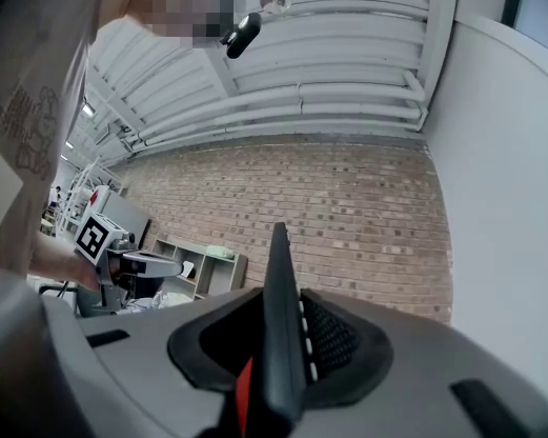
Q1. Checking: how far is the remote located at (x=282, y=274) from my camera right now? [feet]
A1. 0.4

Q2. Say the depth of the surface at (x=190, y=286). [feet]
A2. 3.7

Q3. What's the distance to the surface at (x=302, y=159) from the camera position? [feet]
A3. 4.3

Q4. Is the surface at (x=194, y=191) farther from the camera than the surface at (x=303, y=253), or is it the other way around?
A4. surface at (x=194, y=191)

